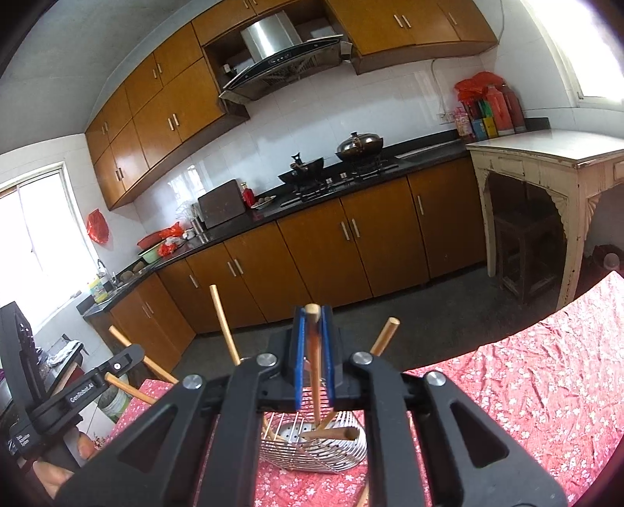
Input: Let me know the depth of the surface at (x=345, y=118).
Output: around 154.0 cm
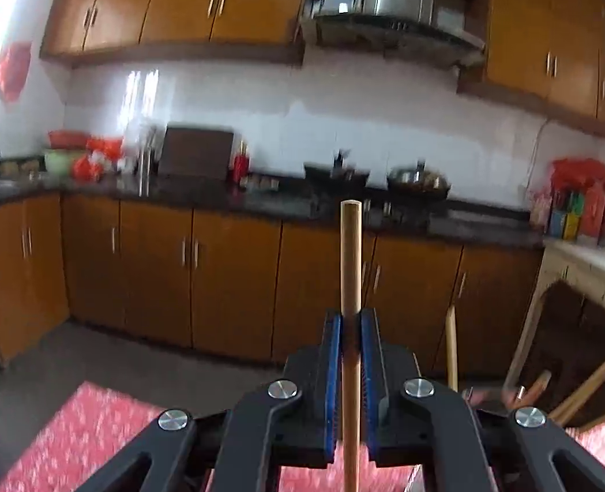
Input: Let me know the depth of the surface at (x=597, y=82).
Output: around 129.3 cm
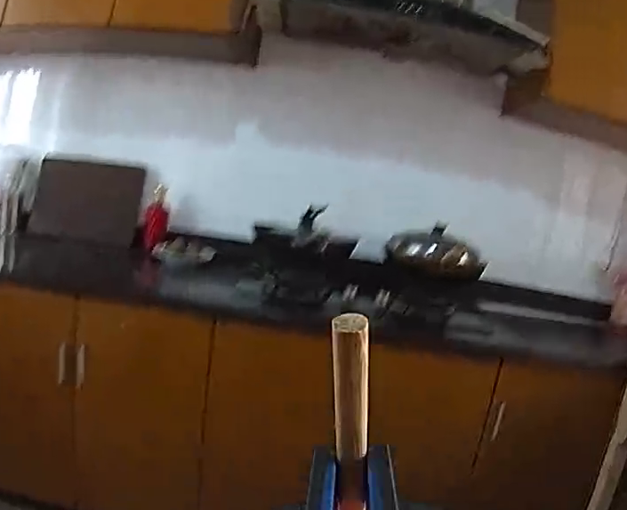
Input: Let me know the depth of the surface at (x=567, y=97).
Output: around 150.7 cm
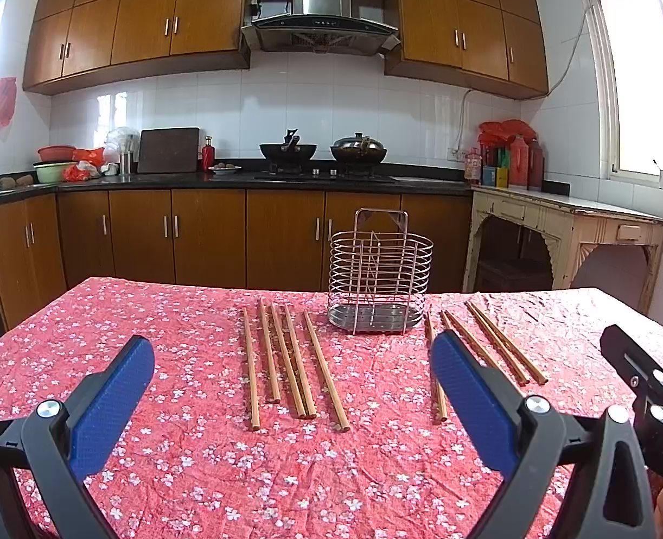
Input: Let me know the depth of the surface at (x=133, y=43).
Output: around 135.5 cm
